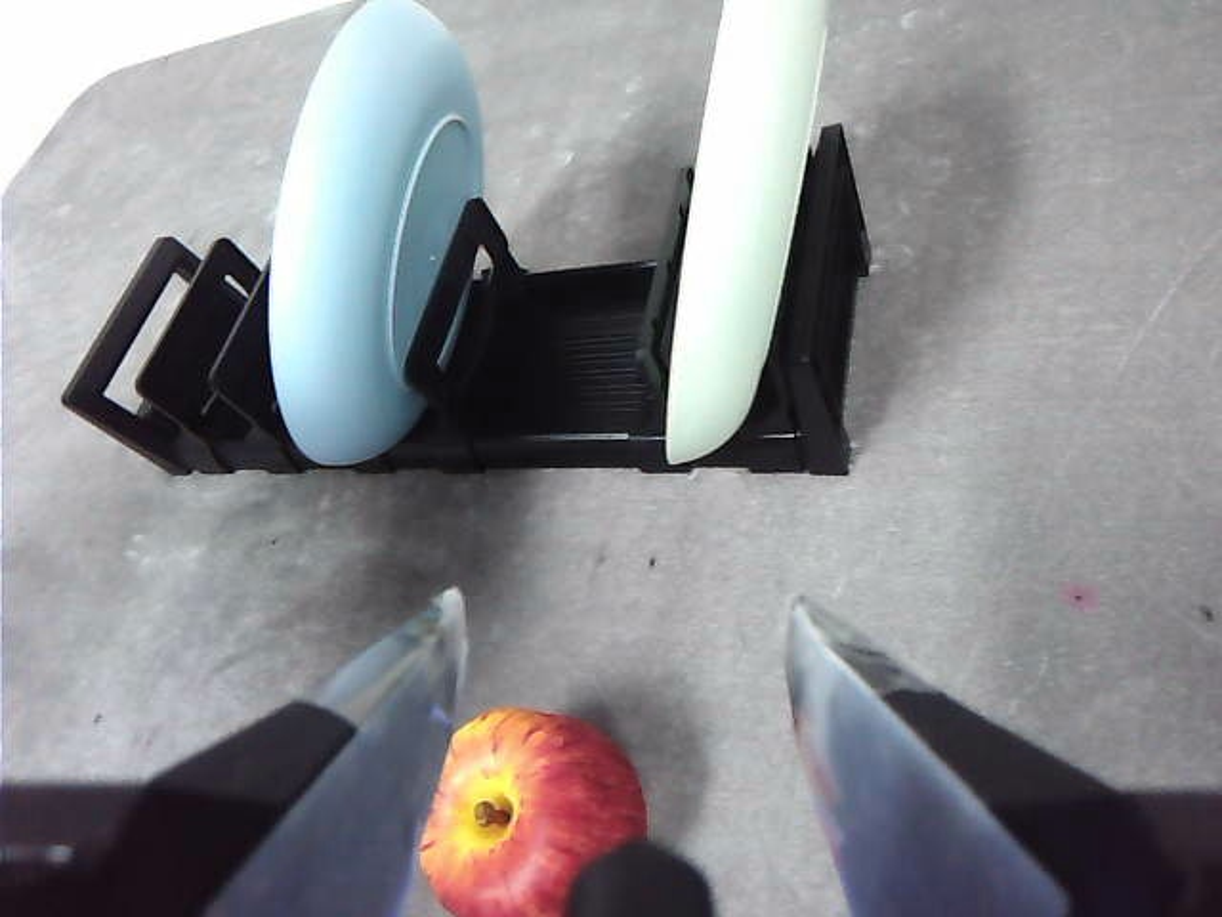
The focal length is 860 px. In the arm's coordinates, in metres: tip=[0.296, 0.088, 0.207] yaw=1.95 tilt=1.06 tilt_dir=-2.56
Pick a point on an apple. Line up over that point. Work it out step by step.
Apple: at (541, 793)
Where the gripper would land: (822, 882)
Offset right in the image ≈ -0.073 m
Offset up in the image ≈ 0.017 m
Image right, in the arm's axes = (cos(yaw), sin(yaw)) = (cos(1.95), sin(1.95)) = (-0.370, 0.929)
Image up, in the arm's axes = (-sin(yaw), cos(yaw)) = (-0.929, -0.370)
Move = offset right * image right + offset up * image up = -0.073 * (-0.370, 0.929) + 0.017 * (-0.929, -0.370) = (0.011, -0.074) m
Goal = tip + move = (0.296, 0.088) + (0.011, -0.074) = (0.307, 0.014) m
Distance to move = sqrt(0.011^2 + (-0.074)^2) = 0.075 m
Already lined up (within 0.02 m)? 0.075 >= 0.02, so no
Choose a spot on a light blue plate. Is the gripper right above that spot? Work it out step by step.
Light blue plate: at (384, 170)
Where the gripper would land: (822, 882)
Offset right in the image ≈ -0.098 m
Offset up in the image ≈ 0.199 m
Image right, in the arm's axes = (cos(yaw), sin(yaw)) = (cos(1.95), sin(1.95)) = (-0.370, 0.929)
Image up, in the arm's axes = (-sin(yaw), cos(yaw)) = (-0.929, -0.370)
Move = offset right * image right + offset up * image up = -0.098 * (-0.370, 0.929) + 0.199 * (-0.929, -0.370) = (-0.149, -0.165) m
Goal = tip + move = (0.296, 0.088) + (-0.149, -0.165) = (0.147, -0.077) m
Distance to move = sqrt((-0.149)^2 + (-0.165)^2) = 0.222 m
Lined up (within 0.02 m)? 0.222 >= 0.02, so no
